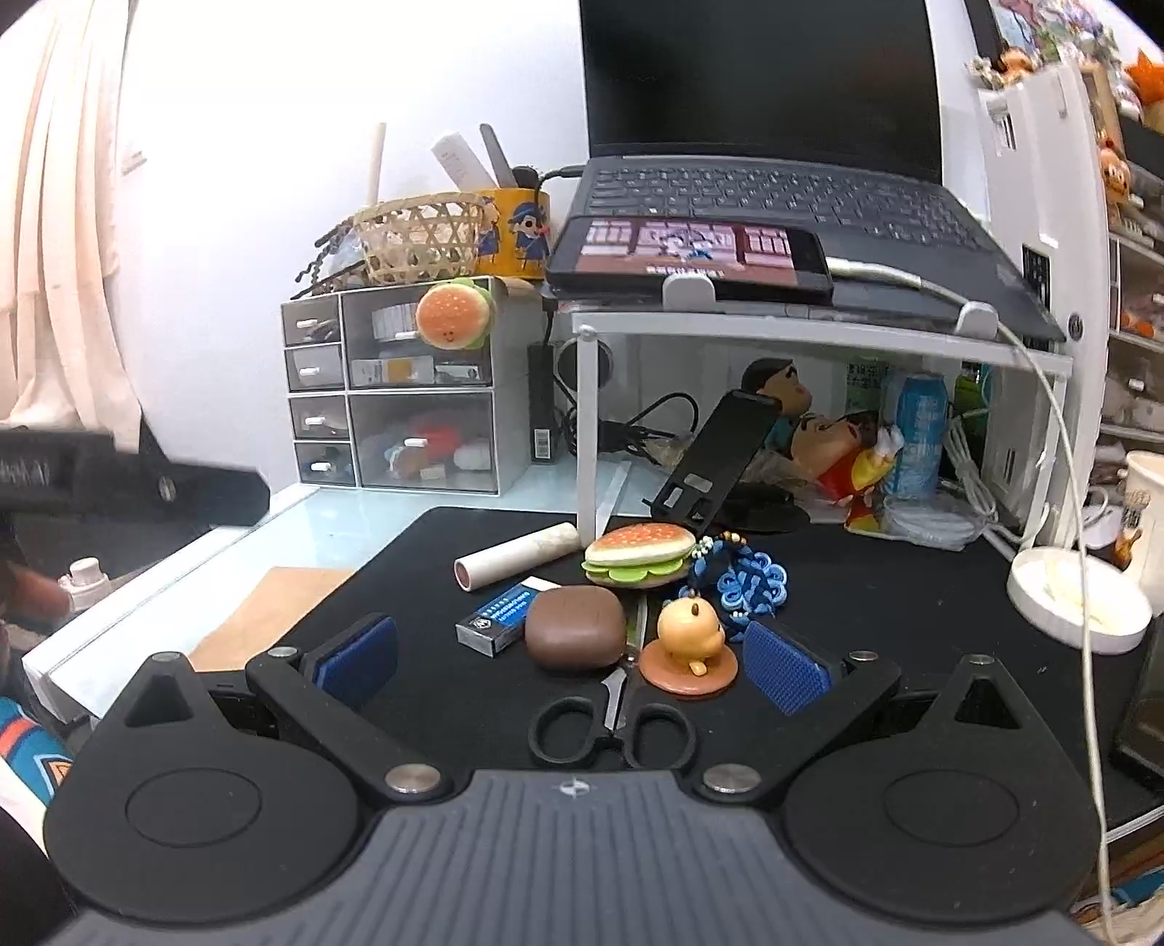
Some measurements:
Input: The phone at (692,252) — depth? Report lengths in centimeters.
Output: 29.0 cm
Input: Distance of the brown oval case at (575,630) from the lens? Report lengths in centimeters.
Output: 22.9 cm
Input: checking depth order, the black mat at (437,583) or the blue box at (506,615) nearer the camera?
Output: the blue box
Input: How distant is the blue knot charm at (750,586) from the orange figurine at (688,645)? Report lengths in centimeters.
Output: 7.6 cm
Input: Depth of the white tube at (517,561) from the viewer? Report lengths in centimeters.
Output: 31.3 cm
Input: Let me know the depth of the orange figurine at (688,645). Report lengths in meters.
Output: 0.212 m
